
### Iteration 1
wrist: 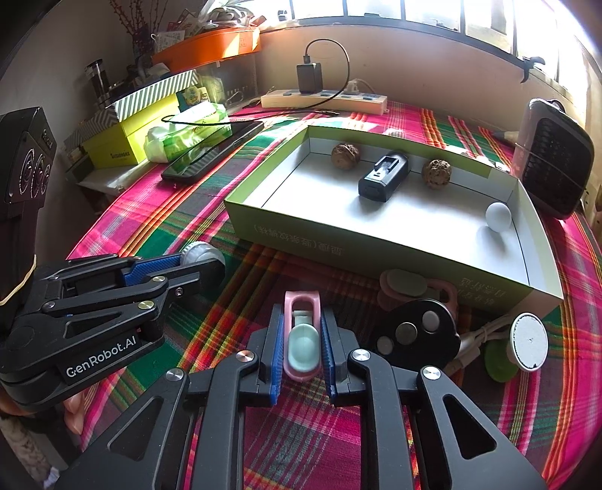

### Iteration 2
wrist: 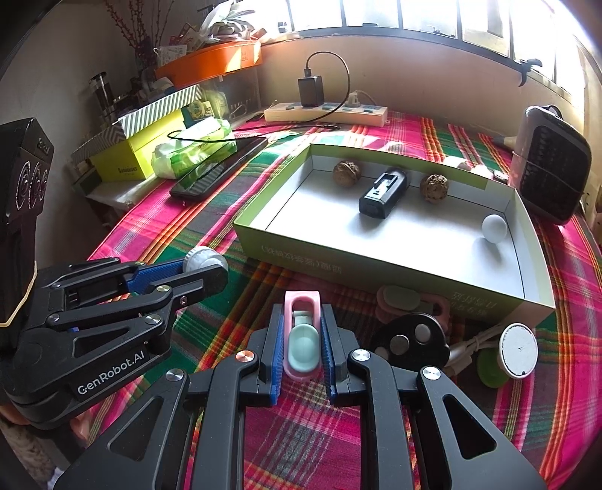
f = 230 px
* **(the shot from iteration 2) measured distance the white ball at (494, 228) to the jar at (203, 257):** 23 centimetres
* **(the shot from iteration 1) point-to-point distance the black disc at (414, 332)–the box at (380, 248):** 5 centimetres
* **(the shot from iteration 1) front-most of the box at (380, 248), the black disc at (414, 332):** the black disc
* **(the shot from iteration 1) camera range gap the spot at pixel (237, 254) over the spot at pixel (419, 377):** 10 centimetres
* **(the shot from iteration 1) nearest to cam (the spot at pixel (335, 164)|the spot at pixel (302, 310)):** the spot at pixel (302, 310)
